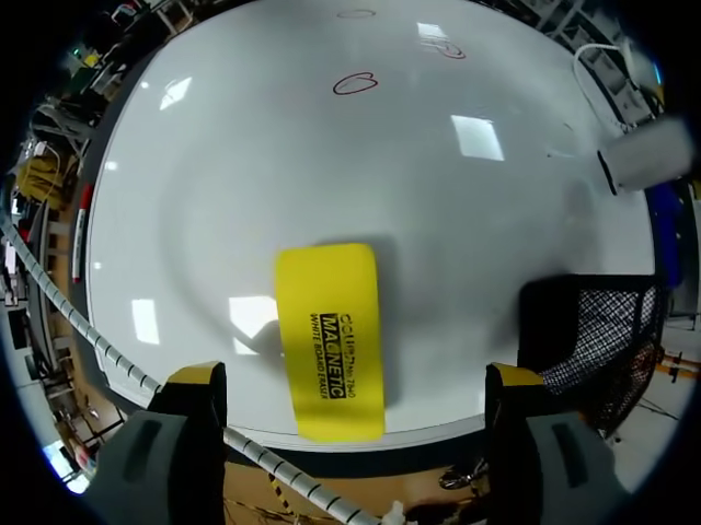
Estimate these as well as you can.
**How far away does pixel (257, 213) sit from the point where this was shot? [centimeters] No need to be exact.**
About 13 cm

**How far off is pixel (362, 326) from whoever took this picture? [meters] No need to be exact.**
About 0.11 m

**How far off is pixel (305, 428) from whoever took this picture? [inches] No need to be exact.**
About 4 in

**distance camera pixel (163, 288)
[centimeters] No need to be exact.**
About 13 cm

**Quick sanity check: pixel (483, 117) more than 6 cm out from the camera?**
Yep

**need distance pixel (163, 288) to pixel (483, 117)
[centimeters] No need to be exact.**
About 29 cm

